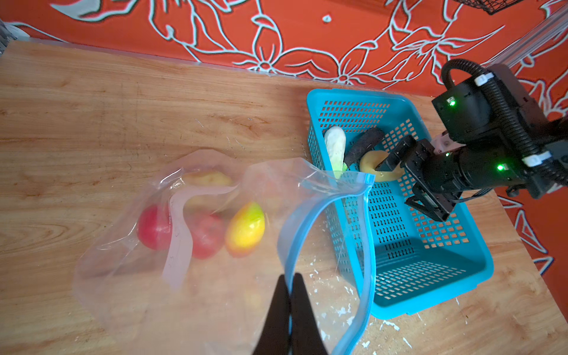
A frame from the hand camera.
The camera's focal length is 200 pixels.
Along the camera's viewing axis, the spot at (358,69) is 571 millimetres out.
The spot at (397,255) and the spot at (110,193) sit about 520 millimetres from each other.
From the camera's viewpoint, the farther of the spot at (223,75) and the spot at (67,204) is the spot at (223,75).
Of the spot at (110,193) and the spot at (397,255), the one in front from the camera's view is the spot at (110,193).
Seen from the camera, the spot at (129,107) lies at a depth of 374 millimetres.
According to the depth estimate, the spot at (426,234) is 409 millimetres from the camera.
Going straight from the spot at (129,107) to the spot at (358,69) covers 560 millimetres.
